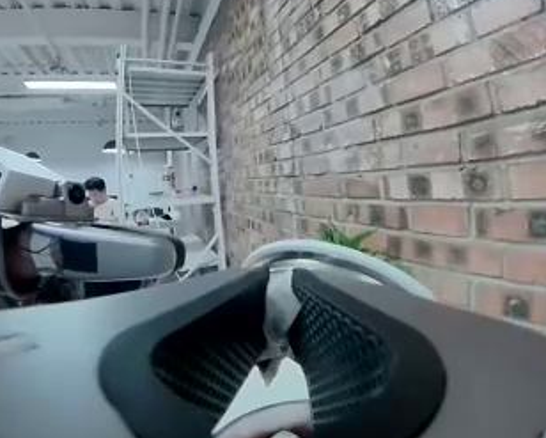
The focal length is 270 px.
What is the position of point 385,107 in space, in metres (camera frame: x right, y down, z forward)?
(0.225, -0.211, 0.469)

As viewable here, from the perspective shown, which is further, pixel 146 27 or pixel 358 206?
pixel 146 27

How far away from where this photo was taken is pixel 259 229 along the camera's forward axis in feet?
3.975

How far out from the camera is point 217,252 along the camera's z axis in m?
1.850

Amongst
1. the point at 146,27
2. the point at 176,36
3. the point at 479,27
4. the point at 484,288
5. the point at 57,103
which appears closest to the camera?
the point at 479,27

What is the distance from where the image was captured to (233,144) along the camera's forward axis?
1.427 m

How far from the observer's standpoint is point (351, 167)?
598 millimetres

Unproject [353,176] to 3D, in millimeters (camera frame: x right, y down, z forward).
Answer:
(187, -93, 600)

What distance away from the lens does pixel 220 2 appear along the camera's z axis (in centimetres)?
143.2

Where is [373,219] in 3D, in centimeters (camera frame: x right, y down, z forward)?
(21.5, 0.6, 56.8)

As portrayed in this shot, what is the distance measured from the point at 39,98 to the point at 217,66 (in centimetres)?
478.6

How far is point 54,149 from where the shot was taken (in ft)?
15.328

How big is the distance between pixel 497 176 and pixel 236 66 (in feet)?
4.299

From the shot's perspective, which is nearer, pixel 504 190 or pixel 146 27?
pixel 504 190

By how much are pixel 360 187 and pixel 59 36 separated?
3422mm

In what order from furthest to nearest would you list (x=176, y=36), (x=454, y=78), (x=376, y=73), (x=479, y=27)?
(x=176, y=36) → (x=376, y=73) → (x=454, y=78) → (x=479, y=27)

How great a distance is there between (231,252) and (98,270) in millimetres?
1590

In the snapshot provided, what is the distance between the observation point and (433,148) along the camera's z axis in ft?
1.307

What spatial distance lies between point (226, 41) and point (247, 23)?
0.407 meters

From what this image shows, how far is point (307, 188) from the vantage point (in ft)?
2.601

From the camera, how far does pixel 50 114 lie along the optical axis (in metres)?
4.363

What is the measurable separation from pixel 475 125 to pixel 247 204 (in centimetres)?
109.5

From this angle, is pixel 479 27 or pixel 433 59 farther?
pixel 433 59
